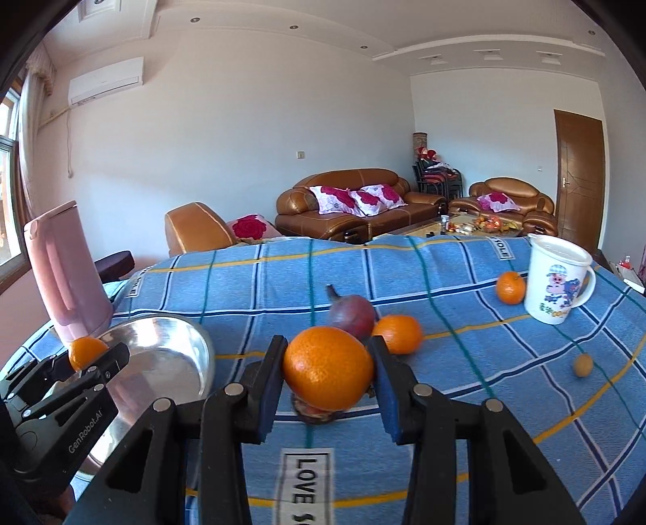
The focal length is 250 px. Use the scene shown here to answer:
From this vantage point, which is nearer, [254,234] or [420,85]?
[254,234]

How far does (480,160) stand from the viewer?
311.0 centimetres

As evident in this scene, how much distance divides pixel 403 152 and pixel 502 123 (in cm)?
185.9

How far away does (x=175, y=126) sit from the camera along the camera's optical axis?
67.39 inches

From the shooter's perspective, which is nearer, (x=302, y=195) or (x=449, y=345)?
(x=449, y=345)

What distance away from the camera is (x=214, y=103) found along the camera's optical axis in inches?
73.18

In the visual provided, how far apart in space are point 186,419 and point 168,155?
8.322 feet

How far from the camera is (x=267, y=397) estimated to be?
0.075 metres

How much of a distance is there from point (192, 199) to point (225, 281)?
2.213m

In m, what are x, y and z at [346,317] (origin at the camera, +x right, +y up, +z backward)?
(0.020, -0.039, -0.241)

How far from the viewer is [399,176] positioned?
3.710m

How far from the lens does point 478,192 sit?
118.85 inches

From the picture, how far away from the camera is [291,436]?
0.525 ft

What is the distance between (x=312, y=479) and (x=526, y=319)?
30.7 cm

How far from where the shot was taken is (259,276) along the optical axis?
34.3 centimetres

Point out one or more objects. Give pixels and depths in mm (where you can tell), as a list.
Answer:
- white lidded cup (559, 279)
- dark fruit (315, 412)
- orange (511, 287): 268 mm
- purple fruit (353, 315): 240 mm
- small yellow fruit (582, 366)

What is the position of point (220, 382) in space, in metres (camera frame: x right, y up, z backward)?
(-0.104, -0.103, -0.214)

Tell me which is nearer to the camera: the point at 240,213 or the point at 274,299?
the point at 274,299
